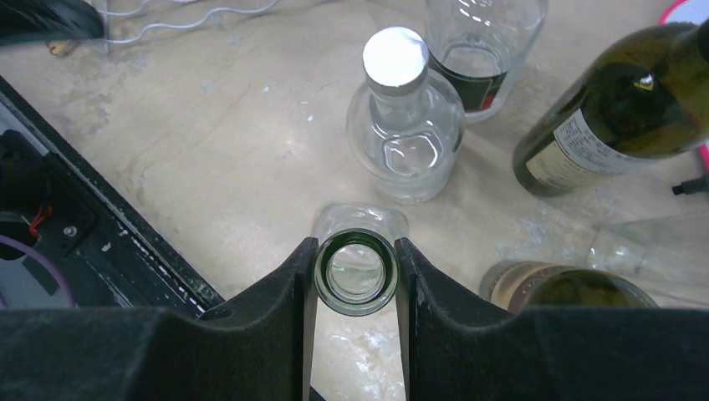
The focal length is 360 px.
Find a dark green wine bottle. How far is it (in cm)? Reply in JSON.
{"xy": [629, 117], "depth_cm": 19.4}
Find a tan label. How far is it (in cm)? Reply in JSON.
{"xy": [553, 167], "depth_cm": 28.9}
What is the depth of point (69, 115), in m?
0.497
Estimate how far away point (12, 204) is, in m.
0.431
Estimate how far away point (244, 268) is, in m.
0.429
